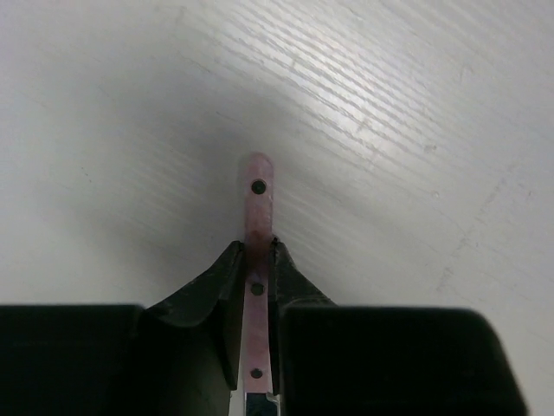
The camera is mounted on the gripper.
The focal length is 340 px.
1. Is the point at (223,51) or is the point at (212,296) the farther one from the camera?
point at (223,51)
2. what is distance of the point at (257,82) to the camera
(in cm) Digits only.
12.9
3. How far is the pink-handled knife @ (258,186) from where the picture was taken? (in cm) Digits only.
13.8
